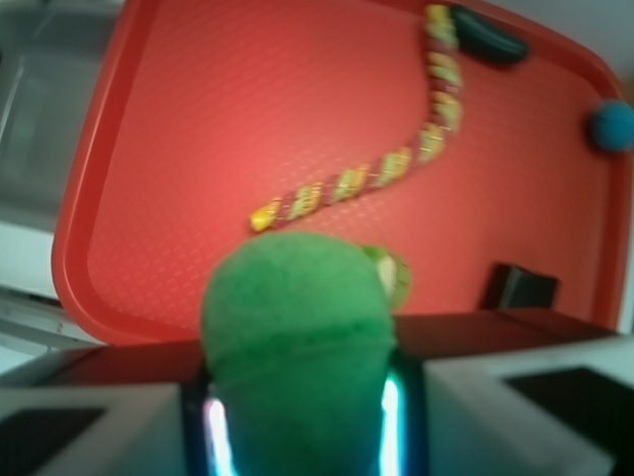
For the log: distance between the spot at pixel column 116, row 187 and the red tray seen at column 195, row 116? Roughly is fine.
Just about 77 millimetres.

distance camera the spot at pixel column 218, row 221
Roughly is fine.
Close to 240 millimetres.

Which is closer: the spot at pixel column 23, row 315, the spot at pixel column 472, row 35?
The nearer one is the spot at pixel column 23, row 315.

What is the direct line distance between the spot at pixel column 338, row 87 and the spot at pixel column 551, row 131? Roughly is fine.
About 180 millimetres.

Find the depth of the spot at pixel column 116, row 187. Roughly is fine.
The camera is 233 millimetres from the spot at pixel column 116, row 187.

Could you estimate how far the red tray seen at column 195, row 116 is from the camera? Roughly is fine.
Around 243 millimetres.

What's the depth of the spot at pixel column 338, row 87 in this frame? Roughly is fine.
256 millimetres or so.

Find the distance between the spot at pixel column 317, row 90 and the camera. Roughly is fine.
About 254 millimetres from the camera.

